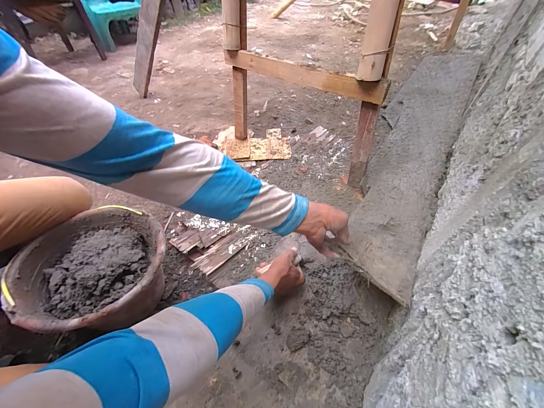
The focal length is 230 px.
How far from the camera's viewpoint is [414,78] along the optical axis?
1.626 metres

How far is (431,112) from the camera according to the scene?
4.112ft

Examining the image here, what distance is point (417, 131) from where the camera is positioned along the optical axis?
1.128 m

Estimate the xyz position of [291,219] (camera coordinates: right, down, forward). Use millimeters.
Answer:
(31, 25, 377)

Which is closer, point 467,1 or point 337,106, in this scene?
point 337,106

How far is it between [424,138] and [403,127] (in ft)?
0.415

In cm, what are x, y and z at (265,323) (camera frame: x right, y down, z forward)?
(-1.5, 26.7, 52.5)

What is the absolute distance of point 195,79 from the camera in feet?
5.330

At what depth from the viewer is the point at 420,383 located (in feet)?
0.944

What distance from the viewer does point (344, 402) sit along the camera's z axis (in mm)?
438

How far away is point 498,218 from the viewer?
33.0 centimetres

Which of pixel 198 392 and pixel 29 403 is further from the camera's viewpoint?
pixel 198 392

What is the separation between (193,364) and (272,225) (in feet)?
0.657

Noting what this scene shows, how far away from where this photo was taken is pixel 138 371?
21.1 cm

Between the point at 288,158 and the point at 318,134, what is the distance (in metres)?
0.216

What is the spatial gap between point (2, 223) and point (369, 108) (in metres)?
0.915

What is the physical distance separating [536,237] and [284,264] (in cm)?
36.4

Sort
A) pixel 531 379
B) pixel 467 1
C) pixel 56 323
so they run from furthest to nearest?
pixel 467 1, pixel 56 323, pixel 531 379

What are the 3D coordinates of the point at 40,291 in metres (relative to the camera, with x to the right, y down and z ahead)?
(-0.491, 0.186, 0.497)

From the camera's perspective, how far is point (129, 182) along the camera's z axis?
0.268 metres

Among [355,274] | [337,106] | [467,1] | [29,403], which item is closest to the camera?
[29,403]

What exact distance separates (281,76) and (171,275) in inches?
29.21

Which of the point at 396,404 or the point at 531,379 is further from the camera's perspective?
the point at 396,404
